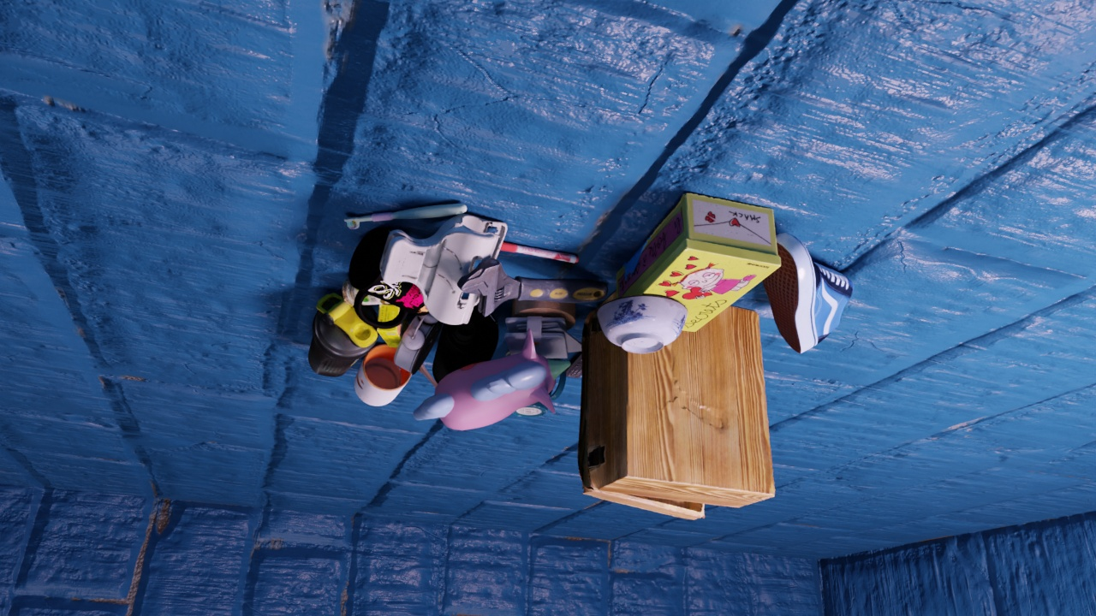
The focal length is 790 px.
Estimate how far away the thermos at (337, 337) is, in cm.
120.1
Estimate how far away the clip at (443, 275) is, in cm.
92.0
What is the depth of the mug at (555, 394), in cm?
131.0
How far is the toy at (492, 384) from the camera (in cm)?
111.8
